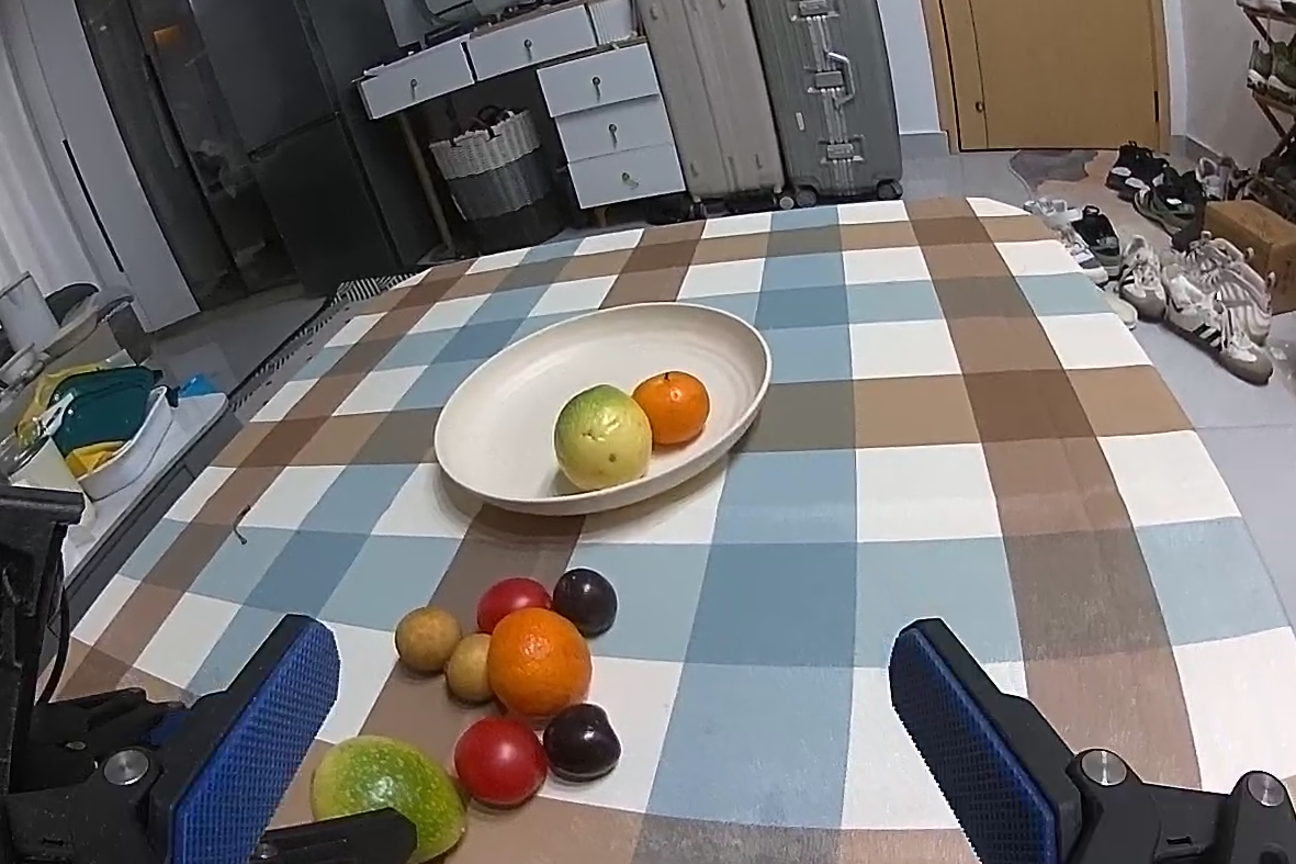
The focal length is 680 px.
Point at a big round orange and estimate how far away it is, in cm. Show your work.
Position in the image: (537, 662)
Edge pixels: (487, 663), (590, 663)
Size in the image = 590 - 487 = 103 px
Real size ≈ 3.7 cm
Depth = focal length · real size / size in the image = 680 · 3.7 / 103 = 24.4 cm
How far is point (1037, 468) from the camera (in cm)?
27.6
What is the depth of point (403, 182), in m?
2.198
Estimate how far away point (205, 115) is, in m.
2.127
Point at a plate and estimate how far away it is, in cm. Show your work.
Position in the image: (494, 428)
Edge pixels: (442, 466), (769, 354)
Size in the image = √((769 - 442)² + (466 - 354)²) = 346 px
Real size ≈ 19.4 cm
Depth = focal length · real size / size in the image = 680 · 19.4 / 346 = 38.1 cm
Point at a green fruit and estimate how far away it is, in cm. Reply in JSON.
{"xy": [372, 771], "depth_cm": 18.7}
